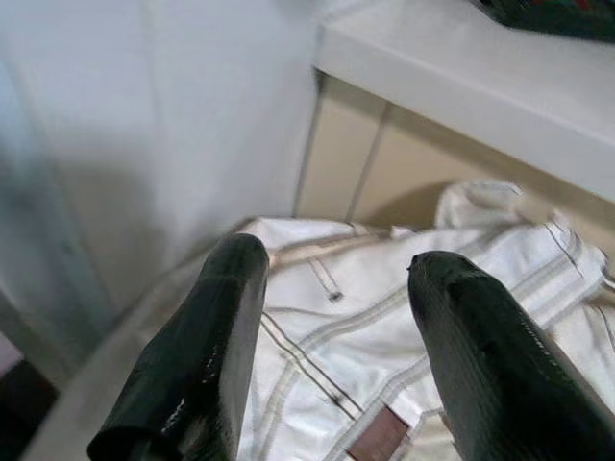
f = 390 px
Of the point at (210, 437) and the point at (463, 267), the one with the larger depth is the point at (463, 267).
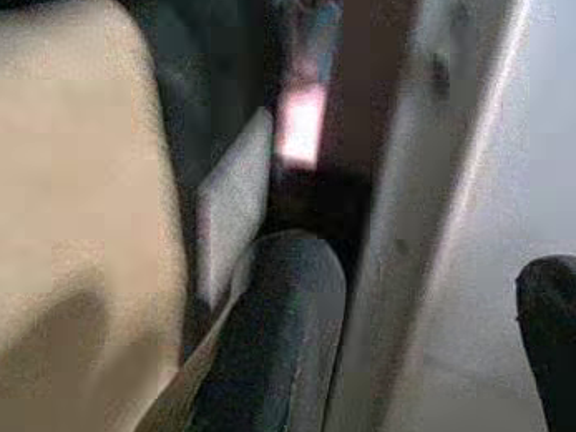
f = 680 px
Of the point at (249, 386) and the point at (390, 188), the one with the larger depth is the point at (390, 188).
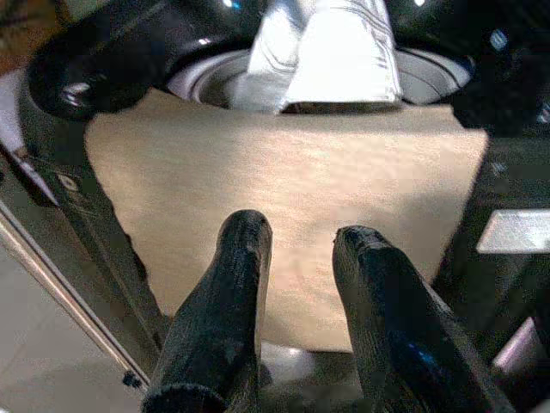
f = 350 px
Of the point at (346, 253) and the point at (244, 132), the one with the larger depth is the point at (244, 132).
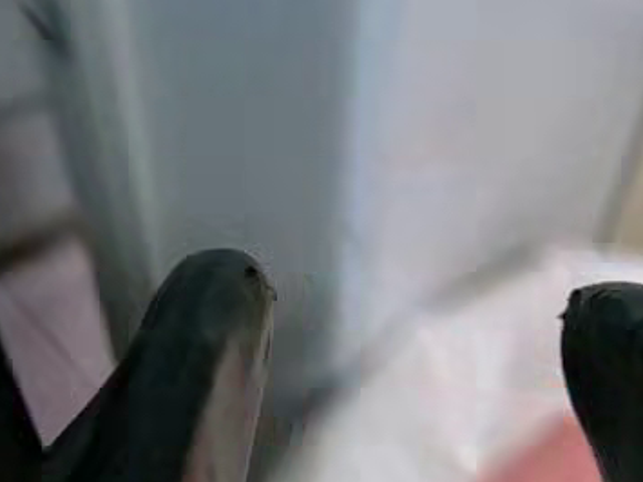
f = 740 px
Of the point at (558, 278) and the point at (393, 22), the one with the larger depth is the point at (558, 278).
